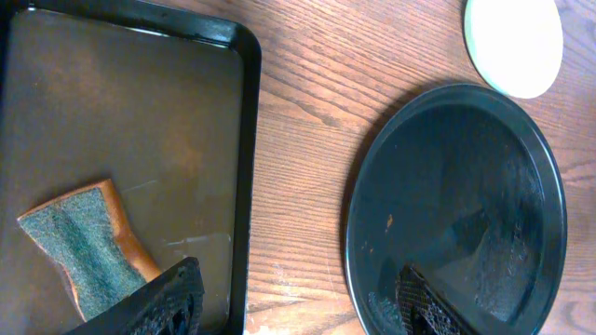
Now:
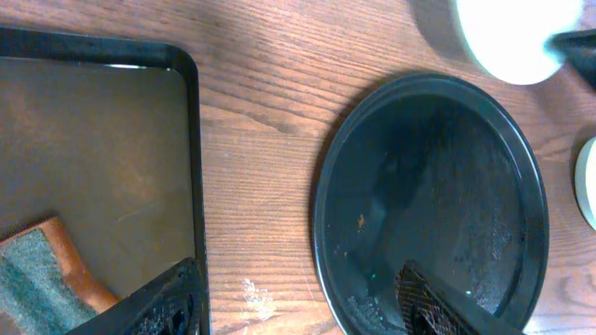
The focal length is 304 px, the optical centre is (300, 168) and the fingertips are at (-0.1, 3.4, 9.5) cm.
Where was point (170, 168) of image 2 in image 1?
[219, 147]
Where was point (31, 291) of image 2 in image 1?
[84, 247]
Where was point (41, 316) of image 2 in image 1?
[91, 272]
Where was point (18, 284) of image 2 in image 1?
[74, 238]
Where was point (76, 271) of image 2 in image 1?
[124, 233]
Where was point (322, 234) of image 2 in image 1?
[353, 228]
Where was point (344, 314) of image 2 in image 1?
[363, 309]
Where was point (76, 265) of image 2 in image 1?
[124, 228]
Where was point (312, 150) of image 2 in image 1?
[352, 145]
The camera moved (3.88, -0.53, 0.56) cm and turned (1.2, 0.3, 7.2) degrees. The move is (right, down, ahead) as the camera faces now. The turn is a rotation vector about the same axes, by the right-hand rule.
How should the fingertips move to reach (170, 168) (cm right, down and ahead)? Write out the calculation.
Match in image 1: (219, 147)
Lens distortion: small
With the camera's turn undone = (219, 147) rotated by (-1.2, -0.3, -7.2) degrees = (216, 164)
Parallax in x = 216 - 170 = 46 px
Pixels from centre = 216 - 300 = -84 px
Depth = (focal length * move right - pixels from centre * move ahead) / parallax = (304 * 3.88 - (-84) * 0.56) / 46 = (1179.52 - (-47.04)) / 46 = 1226.56 / 46 = 26.7 cm
Right of the camera = (x - centre x) * depth / focal length = (170 - 300) * 26.7 / 304 = -11.4 cm
Down from the camera = (y - centre y) * depth / focal length = (168 - 168) * 26.7 / 304 = 0.0 cm
From the fingertips = (right, down, depth) - fingertips = (-11.4, 0.0, 26.7) - (-0.1, 3.4, 9.5) = (-11.3, -3.4, 17.2) cm
Would closing now pinch that exact spot? no
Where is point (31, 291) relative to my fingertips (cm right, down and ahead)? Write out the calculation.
Match in image 1: (84, 247)
Lens distortion: small
With the camera's turn undone = (84, 247) rotated by (-1.2, -0.3, -7.2) degrees = (92, 281)
Parallax in x = 92 - 31 = 61 px
Pixels from centre = 92 - 300 = -208 px
Depth = (focal length * move right - pixels from centre * move ahead) / parallax = (304 * 3.88 - (-208) * 0.56) / 61 = (1179.52 - (-116.48)) / 61 = 1296 / 61 = 21.2 cm
Right of the camera ≈ -19.0 cm
Down from the camera ≈ 8.8 cm
From the fingertips = (right, down, depth) - fingertips = (-19.0, 8.8, 21.2) - (-0.1, 3.4, 9.5) = (-18.9, 5.4, 11.7) cm
Would closing now pinch that exact spot? no
